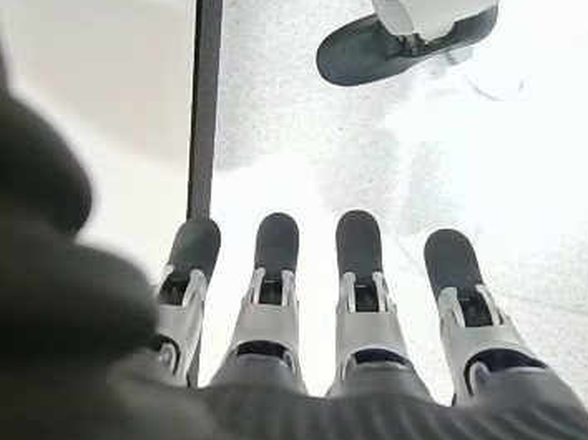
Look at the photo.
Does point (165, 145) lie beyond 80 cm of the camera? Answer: No
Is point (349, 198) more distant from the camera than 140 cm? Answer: No
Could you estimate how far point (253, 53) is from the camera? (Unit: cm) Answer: ~57.4 cm
